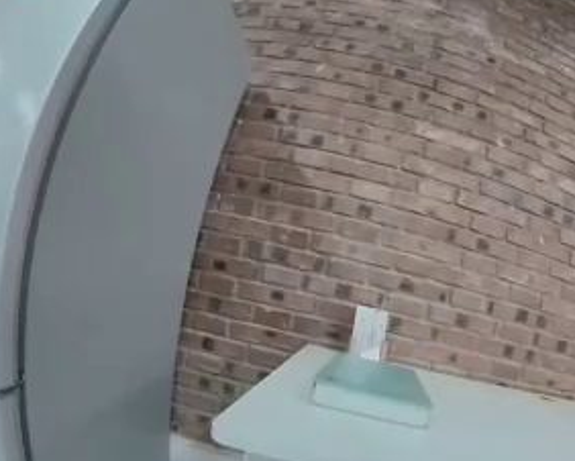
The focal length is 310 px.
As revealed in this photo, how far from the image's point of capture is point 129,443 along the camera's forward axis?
61.1 centimetres

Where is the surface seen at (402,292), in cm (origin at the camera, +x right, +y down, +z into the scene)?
(31.2, 16.1, 79.8)

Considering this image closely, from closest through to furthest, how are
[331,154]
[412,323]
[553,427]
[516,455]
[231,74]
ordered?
[516,455] < [553,427] < [412,323] < [231,74] < [331,154]

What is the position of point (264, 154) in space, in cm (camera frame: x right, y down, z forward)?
(-7.0, -22.2, 96.1)

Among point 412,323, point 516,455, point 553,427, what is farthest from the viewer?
point 412,323

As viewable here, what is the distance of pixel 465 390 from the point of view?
563 millimetres

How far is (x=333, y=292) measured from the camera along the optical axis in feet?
2.740

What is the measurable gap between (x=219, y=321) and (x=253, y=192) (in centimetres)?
37.6

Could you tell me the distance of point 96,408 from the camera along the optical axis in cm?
52.6

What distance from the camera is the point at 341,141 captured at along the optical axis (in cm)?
92.4

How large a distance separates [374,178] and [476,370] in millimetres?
636

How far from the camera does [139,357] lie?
66.6 cm

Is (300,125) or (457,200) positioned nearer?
(457,200)

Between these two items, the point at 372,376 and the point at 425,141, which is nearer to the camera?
the point at 372,376

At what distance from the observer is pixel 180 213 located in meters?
0.778

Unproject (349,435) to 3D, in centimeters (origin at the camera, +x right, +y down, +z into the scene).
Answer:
(5.9, 22.2, 28.3)

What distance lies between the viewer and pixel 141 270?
2.180ft

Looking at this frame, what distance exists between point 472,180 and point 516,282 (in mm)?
335

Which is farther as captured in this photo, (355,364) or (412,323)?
(412,323)

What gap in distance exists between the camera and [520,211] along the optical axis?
779 millimetres

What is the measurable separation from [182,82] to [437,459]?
792mm

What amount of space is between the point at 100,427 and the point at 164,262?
0.378 m

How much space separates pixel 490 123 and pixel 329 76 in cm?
51.0
